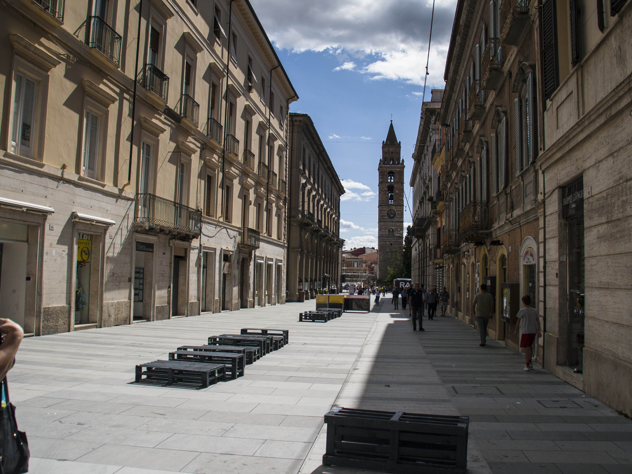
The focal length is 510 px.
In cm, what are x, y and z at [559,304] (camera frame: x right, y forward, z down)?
(442, 913, 123)

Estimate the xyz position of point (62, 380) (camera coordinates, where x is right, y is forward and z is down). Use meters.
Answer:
(-3.86, 7.77, 2.18)

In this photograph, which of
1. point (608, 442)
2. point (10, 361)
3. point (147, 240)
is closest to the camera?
point (10, 361)

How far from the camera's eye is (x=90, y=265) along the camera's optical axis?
51.6ft

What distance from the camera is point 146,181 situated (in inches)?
756

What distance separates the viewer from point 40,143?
13299 mm

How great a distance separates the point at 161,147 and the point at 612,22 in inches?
657

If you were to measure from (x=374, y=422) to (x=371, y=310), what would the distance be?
98.0 ft

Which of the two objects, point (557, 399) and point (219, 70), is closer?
point (557, 399)

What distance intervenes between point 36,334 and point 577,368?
489 inches

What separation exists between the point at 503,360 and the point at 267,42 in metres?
27.3

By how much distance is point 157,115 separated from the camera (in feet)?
64.6

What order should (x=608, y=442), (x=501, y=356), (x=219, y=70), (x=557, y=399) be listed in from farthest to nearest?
(x=219, y=70) > (x=501, y=356) > (x=557, y=399) > (x=608, y=442)

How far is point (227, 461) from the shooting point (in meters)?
4.56

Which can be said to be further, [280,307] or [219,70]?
[280,307]

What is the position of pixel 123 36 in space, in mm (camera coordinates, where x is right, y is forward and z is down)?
(-6457, 17078, -6735)

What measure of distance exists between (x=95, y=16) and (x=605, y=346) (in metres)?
15.6

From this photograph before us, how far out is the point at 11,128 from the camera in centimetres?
1227

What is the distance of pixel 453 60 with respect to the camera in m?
24.9

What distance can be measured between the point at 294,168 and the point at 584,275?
3895cm

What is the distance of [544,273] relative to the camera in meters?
10.1

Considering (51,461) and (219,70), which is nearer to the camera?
(51,461)

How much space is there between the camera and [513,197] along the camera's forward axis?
530 inches
